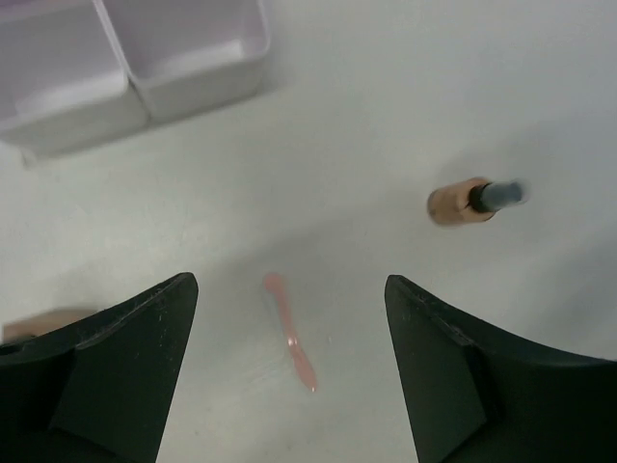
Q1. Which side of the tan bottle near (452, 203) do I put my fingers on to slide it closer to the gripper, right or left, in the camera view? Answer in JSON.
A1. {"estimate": "right"}

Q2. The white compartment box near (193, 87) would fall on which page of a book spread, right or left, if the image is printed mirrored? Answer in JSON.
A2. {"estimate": "right"}

